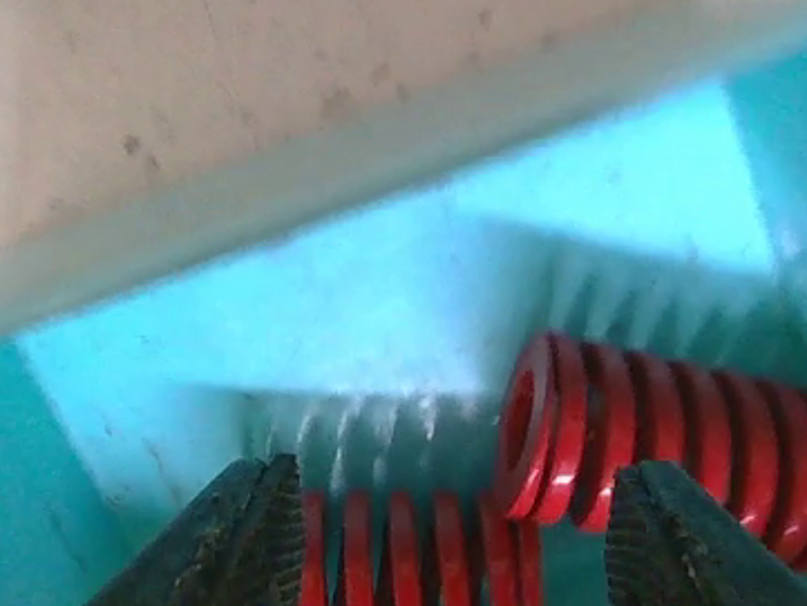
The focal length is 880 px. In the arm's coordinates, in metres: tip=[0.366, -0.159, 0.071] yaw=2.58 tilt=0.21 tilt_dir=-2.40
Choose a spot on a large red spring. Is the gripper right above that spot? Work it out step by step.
Large red spring: pixel (770, 448)
Where the gripper would land: (449, 321)
Gap right in the picture ≈ 0.047 m
Gap up in the picture ≈ -0.012 m
Picture right, in the arm's axes = (cos(yaw), sin(yaw)) = (cos(2.58), sin(2.58)) = (-0.846, 0.533)
Picture up, in the arm's axes = (-sin(yaw), cos(yaw)) = (-0.533, -0.846)
Move = gap right × picture right + gap up × picture up = 0.047 × (-0.846, 0.533) + (-0.012) × (-0.533, -0.846) = (-0.033, 0.035) m
Goal = tip + move = (0.366, -0.159) + (-0.033, 0.035) = (0.333, -0.124) m
Length of the move = √((-0.033)² + 0.035²) = 0.048 m
Lined up (within 0.02 m)? 0.048 ≥ 0.02, so no
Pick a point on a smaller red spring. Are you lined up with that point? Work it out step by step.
Smaller red spring: pixel (432, 573)
Where the gripper would land: (449, 321)
Gap right in the picture ≈ -0.004 m
Gap up in the picture ≈ -0.035 m
Picture right, in the arm's axes = (cos(yaw), sin(yaw)) = (cos(2.58), sin(2.58)) = (-0.846, 0.533)
Picture up, in the arm's axes = (-sin(yaw), cos(yaw)) = (-0.533, -0.846)
Move = gap right × picture right + gap up × picture up = -0.004 × (-0.846, 0.533) + (-0.035) × (-0.533, -0.846) = (0.022, 0.027) m
Goal = tip + move = (0.366, -0.159) + (0.022, 0.027) = (0.388, -0.132) m
Length of the move = √(0.022² + 0.027²) = 0.035 m
Lined up (within 0.02 m)? 0.035 ≥ 0.02, so no
